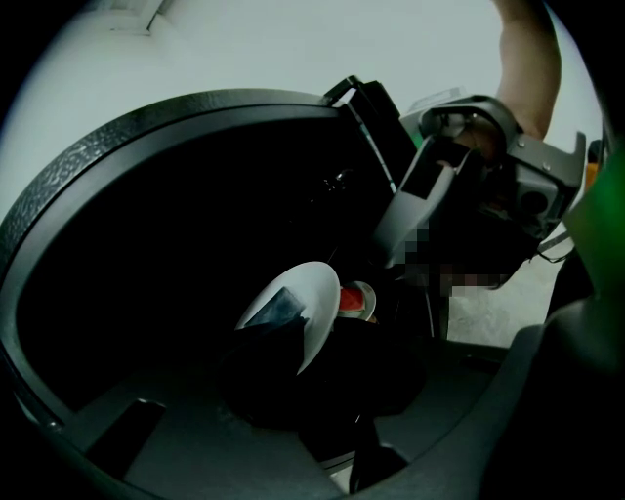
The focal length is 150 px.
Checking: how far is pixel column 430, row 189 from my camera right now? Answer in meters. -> 0.063m
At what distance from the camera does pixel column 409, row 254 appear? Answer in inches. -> 3.1in
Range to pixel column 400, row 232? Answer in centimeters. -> 7.5cm
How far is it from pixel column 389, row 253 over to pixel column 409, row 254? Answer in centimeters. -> 1.3cm
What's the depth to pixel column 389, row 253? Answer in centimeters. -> 8.0cm
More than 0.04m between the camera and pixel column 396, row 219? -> yep
